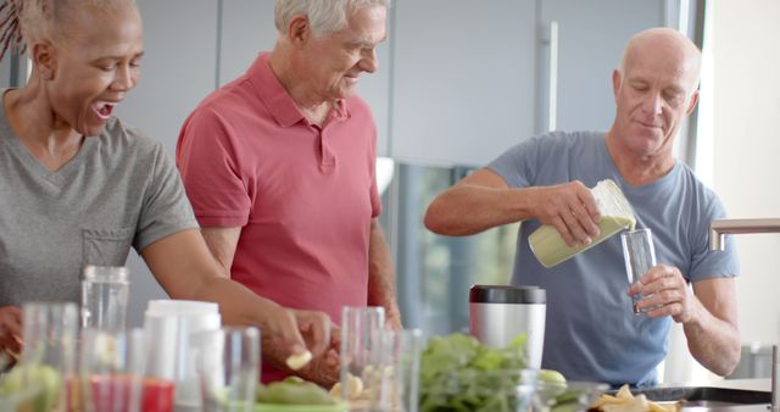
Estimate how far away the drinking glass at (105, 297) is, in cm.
223.2
